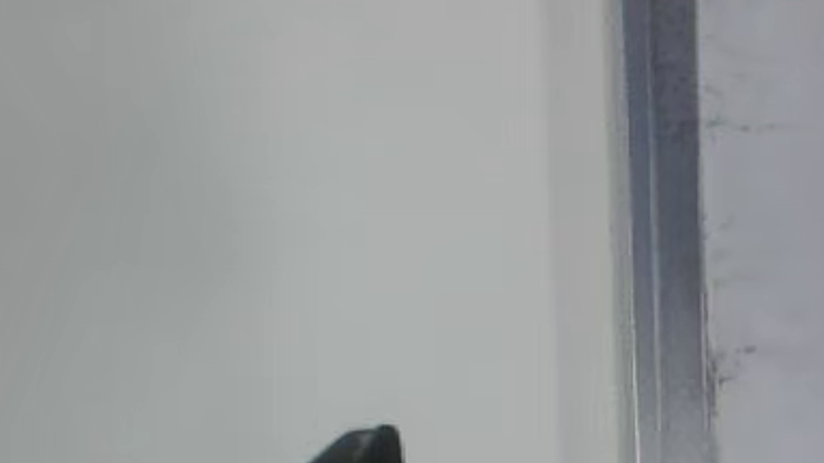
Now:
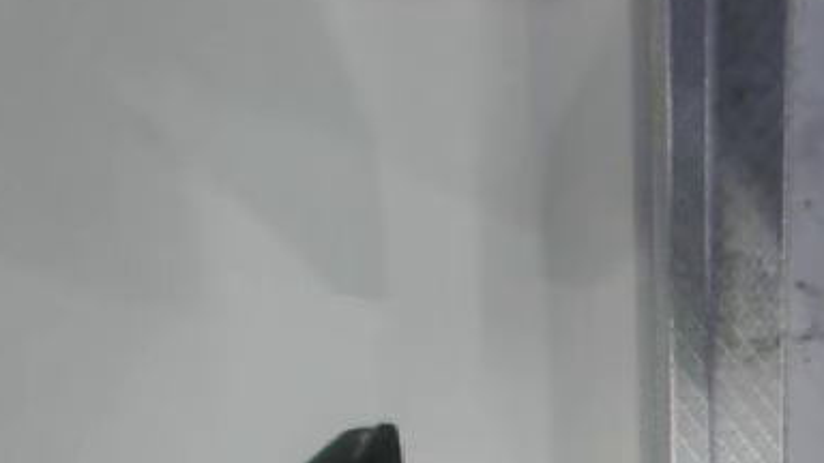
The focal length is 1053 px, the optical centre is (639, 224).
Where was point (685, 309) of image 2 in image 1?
[636, 121]
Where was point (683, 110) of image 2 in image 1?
out of view
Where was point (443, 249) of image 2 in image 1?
[478, 78]
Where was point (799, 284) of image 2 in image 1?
[710, 105]
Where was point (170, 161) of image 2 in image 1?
[309, 17]
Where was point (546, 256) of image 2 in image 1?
[544, 84]
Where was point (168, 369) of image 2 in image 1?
[300, 156]
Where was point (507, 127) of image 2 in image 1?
out of view
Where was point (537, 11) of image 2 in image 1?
out of view
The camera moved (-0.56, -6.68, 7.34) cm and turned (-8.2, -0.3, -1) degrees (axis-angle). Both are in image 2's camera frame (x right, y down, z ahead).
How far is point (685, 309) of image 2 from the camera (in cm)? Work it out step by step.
Same point in image 1: (636, 121)
Lens distortion: small
With the camera's turn undone = (636, 121) rotated by (8.2, 0.3, 1) degrees = (645, -34)
Parallax in y = -34 - 309 = -343 px
Pixels from centre = -34 - 224 = -258 px
Depth = (focal length * move down - pixels from centre * move ahead) / parallax = (1053 * (-6.68) - (-258) * 7.34) / (-343) = (-7034.04 - (-1893.72)) / (-343) = -5140.32 / (-343) = 15.0 cm
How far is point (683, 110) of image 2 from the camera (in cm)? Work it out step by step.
Same point in image 1: out of view, so can't triangulate
Depth: about 14.2 cm
